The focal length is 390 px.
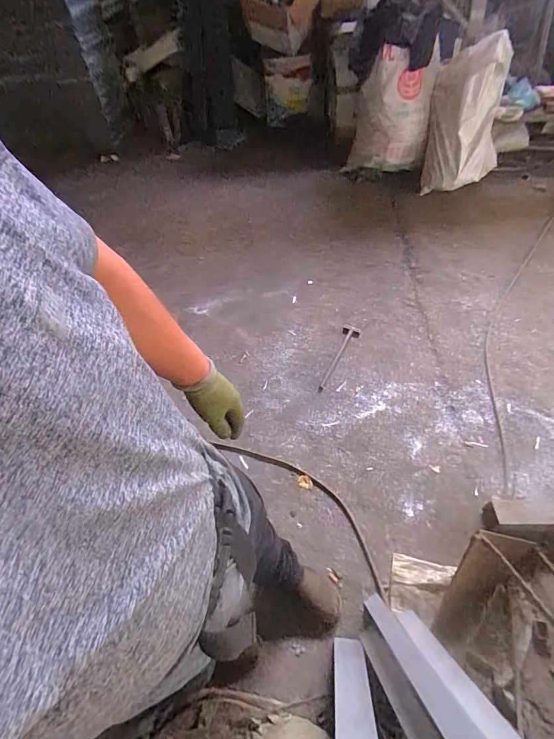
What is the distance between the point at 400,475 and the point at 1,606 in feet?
4.46

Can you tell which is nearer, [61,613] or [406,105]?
[61,613]

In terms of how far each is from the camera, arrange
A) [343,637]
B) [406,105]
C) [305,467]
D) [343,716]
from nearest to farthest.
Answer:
1. [343,716]
2. [343,637]
3. [305,467]
4. [406,105]

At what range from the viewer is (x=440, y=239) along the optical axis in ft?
7.05

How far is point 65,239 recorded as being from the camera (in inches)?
11.70

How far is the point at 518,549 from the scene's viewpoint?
114.1 cm

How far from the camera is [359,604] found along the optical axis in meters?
1.18

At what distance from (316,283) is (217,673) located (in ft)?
5.38

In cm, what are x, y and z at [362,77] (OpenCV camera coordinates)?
(44.2, -151.3, 204.1)

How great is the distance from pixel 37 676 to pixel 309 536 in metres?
1.17

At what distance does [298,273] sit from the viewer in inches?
82.11

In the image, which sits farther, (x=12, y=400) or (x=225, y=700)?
(x=225, y=700)

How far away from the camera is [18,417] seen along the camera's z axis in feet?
0.72

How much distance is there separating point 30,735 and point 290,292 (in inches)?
74.99

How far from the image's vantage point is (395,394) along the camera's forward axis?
5.296 feet

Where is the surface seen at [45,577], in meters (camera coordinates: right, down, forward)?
(-0.142, 0.127, 0.241)

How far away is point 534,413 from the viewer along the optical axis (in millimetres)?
1548

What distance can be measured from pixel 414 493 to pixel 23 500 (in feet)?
4.41

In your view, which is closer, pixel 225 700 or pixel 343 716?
pixel 343 716

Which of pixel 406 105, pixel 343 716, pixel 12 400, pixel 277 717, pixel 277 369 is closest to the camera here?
pixel 12 400

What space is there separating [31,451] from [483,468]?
1503 millimetres

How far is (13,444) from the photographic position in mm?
218

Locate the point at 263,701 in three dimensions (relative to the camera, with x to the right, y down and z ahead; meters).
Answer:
(-0.035, 0.889, 1.052)
